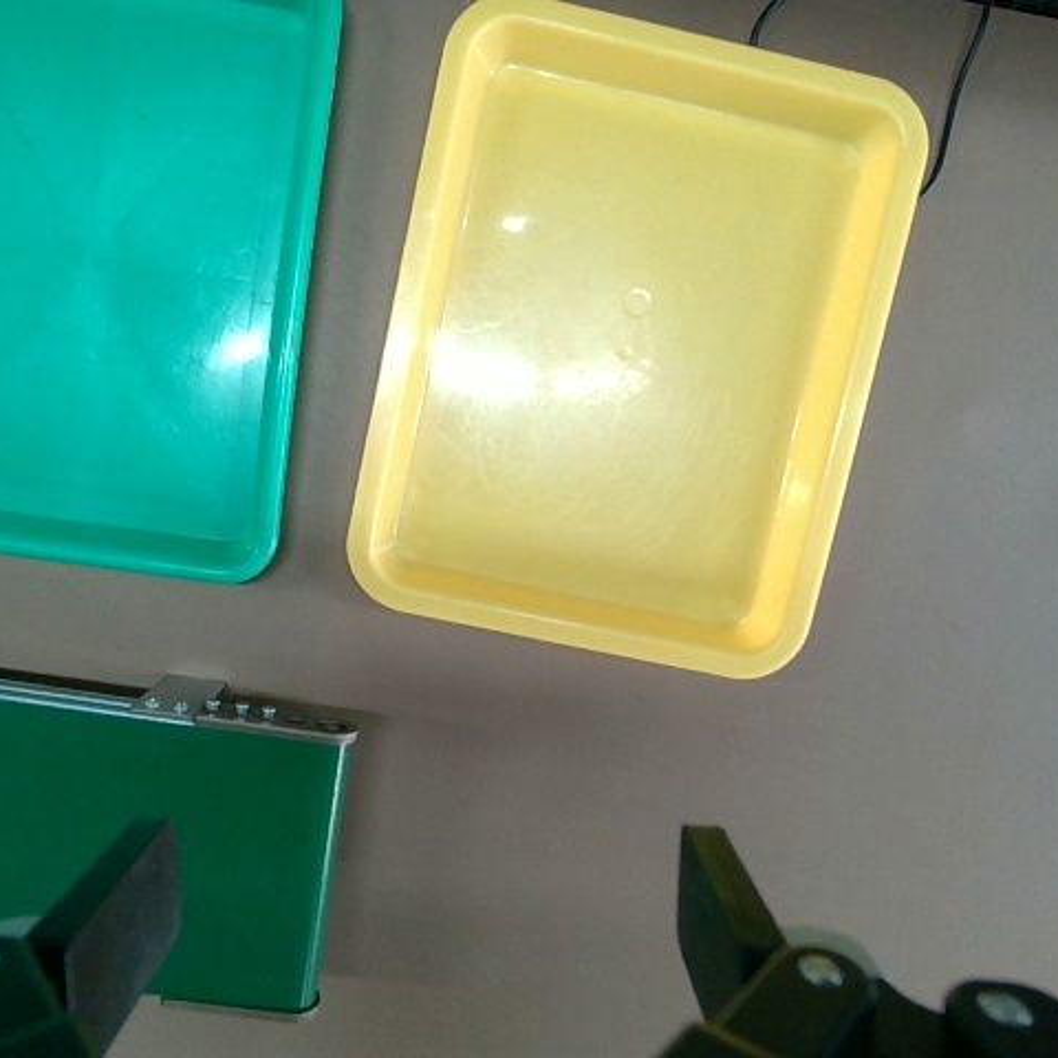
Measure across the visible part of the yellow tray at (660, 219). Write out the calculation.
Actual span ≈ 26.3 cm
Edges: (397, 287), (867, 396)
Span in the image = sqrt((867 - 397)^2 + (396 - 287)^2) = 482 px
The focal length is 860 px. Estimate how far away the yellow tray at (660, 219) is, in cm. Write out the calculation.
Depth = focal length * actual span / span in the image = 860 * 26.3 / 482 = 46.9 cm
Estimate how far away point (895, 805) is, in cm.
52.5
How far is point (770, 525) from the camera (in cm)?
50.0
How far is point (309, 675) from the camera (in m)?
0.504
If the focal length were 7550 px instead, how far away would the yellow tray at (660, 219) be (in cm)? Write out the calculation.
Depth = focal length * actual span / span in the image = 7550 * 26.3 / 482 = 412.0 cm
